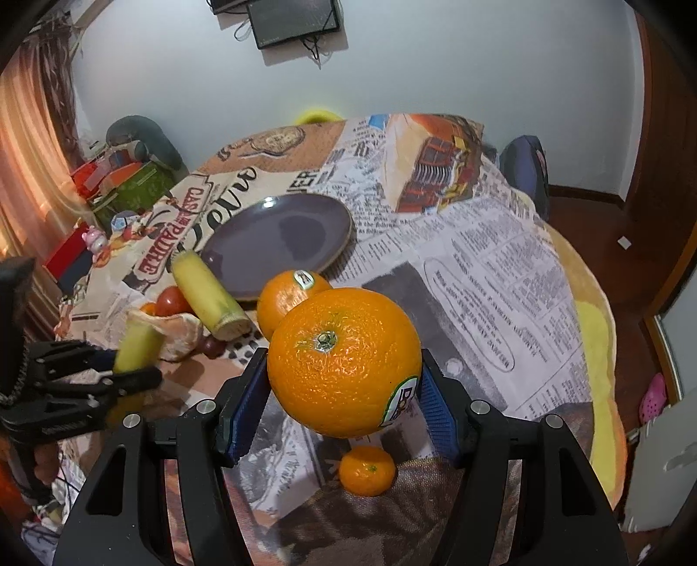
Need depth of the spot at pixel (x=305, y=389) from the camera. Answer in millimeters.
85
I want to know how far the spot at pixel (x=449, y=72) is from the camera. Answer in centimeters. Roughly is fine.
90
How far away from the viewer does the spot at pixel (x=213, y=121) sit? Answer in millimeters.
1184
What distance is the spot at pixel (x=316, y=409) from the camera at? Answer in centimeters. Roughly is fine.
8
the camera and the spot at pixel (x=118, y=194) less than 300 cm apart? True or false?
True.
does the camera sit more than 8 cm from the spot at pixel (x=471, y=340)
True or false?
True.
